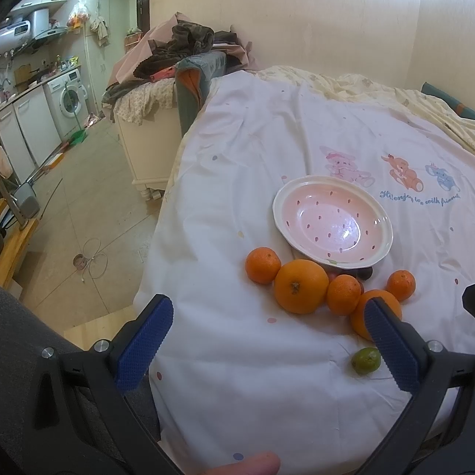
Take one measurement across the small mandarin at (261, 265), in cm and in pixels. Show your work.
Real size ≈ 4.4 cm
Endpoints: (253, 282), (270, 249)
Size in pixels = sqrt((270 - 253)^2 + (282 - 249)^2) = 37 px
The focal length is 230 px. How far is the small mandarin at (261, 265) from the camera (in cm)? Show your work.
Distance from the camera = focal length * real size / size in pixels = 230 * 4.4 / 37 = 27.4 cm
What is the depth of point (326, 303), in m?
0.260
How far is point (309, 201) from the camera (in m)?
0.394
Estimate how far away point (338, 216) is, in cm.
38.1
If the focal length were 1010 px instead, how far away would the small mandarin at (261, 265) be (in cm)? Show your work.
Distance from the camera = focal length * real size / size in pixels = 1010 * 4.4 / 37 = 120.1 cm
